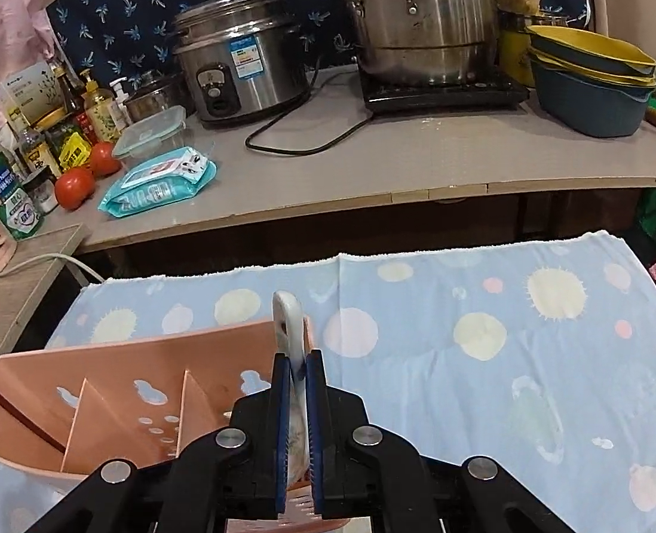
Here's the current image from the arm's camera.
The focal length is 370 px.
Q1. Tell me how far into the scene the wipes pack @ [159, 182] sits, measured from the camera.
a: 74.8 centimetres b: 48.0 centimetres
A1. b

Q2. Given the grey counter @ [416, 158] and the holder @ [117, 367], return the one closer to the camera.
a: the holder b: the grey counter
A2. a

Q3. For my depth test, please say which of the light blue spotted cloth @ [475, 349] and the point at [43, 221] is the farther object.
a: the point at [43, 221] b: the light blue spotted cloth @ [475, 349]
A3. a

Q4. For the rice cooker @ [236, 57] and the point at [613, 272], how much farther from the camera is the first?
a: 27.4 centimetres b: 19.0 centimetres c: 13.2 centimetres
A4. a

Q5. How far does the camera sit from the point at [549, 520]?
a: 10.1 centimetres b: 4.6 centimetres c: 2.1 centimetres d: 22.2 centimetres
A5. b

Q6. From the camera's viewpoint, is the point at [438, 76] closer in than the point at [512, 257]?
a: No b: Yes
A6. a

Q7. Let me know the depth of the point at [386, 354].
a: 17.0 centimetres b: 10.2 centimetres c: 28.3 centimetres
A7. c

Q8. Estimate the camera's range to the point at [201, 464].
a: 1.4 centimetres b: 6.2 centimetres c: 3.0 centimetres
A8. b

